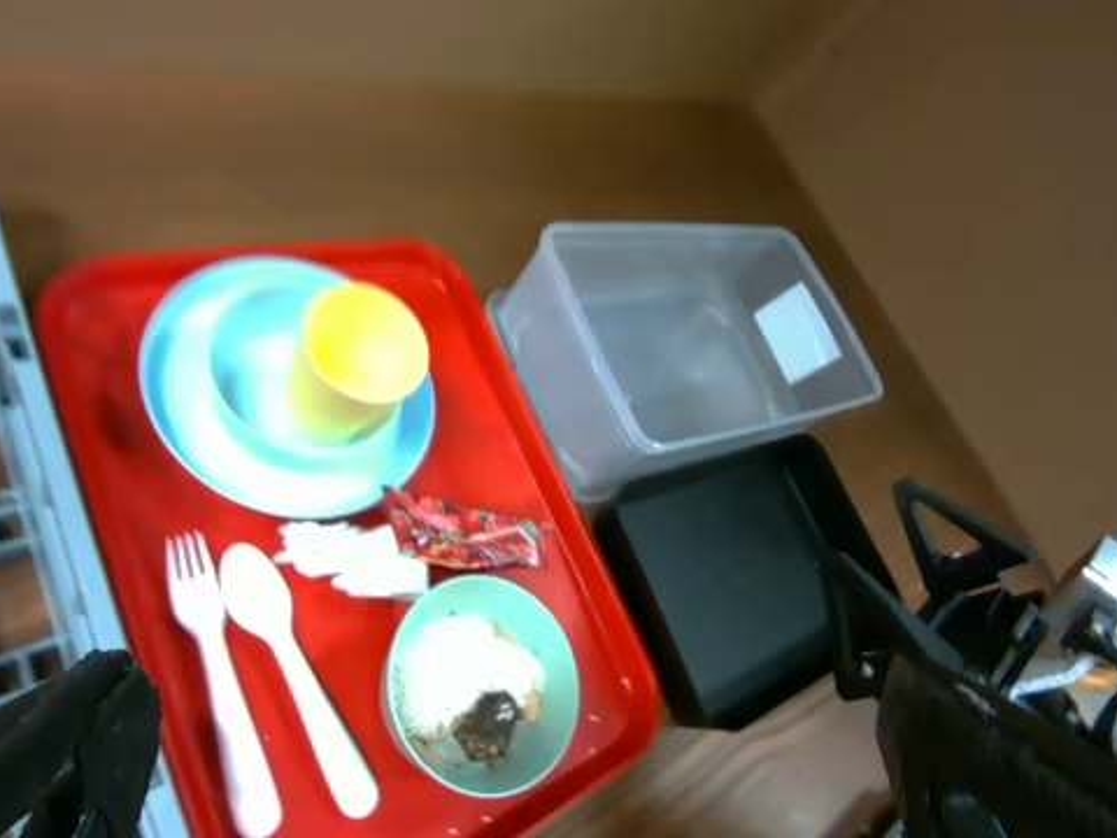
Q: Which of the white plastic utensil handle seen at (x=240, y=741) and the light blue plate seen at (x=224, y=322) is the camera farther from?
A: The light blue plate
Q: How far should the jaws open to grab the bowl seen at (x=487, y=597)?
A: 0.120 m
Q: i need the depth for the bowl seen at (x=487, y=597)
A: 0.469 m
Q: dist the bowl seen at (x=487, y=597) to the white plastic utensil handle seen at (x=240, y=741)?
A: 0.159 m
